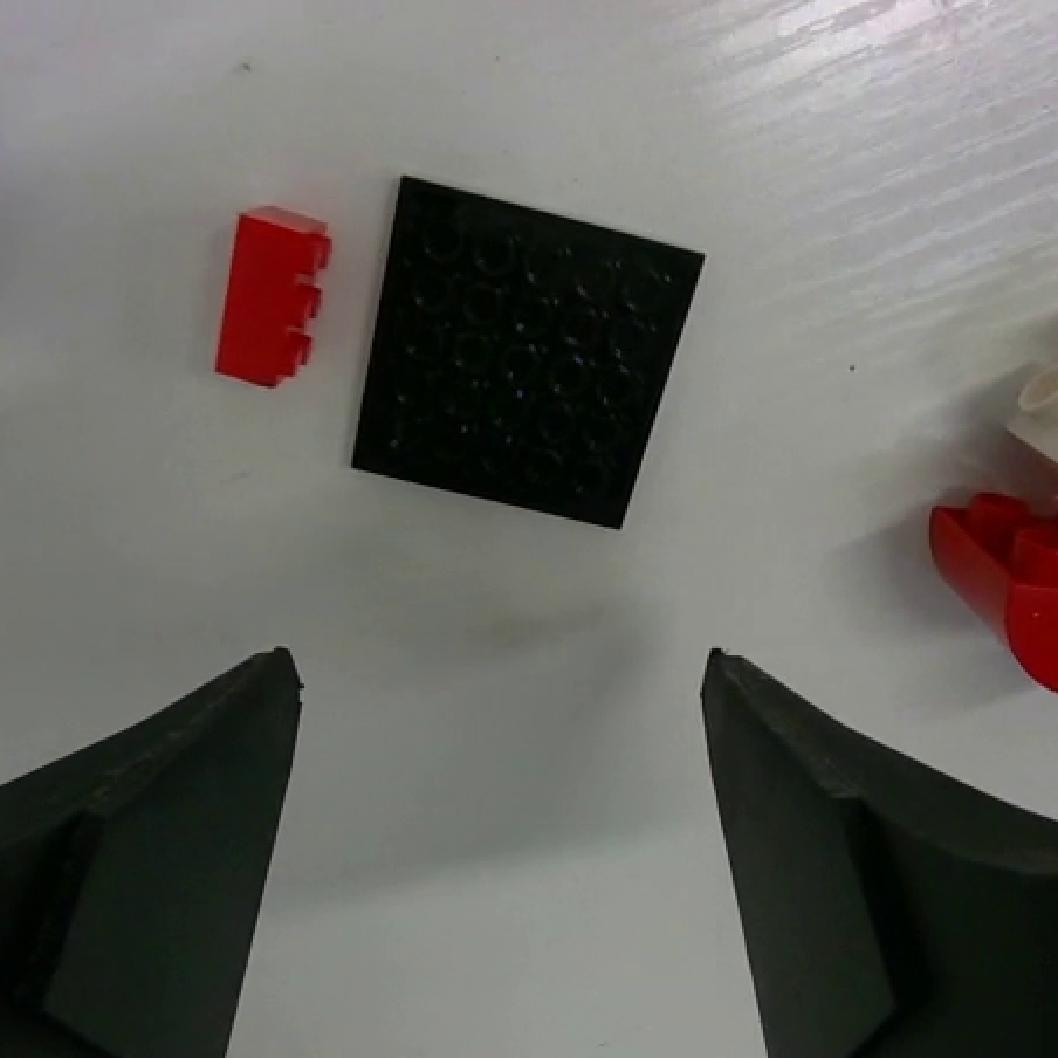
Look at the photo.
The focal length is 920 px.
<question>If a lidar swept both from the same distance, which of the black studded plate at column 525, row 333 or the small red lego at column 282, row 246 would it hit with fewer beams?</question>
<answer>the small red lego</answer>
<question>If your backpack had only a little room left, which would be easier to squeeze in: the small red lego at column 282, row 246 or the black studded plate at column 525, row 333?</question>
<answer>the small red lego</answer>
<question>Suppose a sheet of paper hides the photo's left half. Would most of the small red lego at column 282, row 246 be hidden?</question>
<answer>yes</answer>
